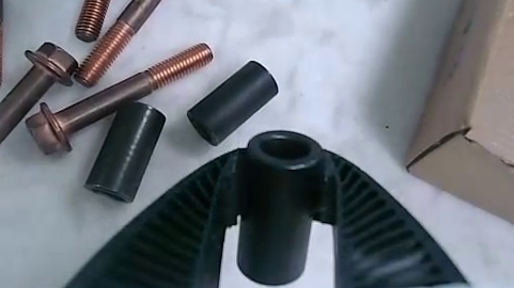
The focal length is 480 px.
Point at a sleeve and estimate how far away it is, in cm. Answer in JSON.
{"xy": [279, 222], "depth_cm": 12.2}
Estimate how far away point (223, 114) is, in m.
0.185
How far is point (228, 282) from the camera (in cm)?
17.6
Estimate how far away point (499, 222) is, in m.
0.201
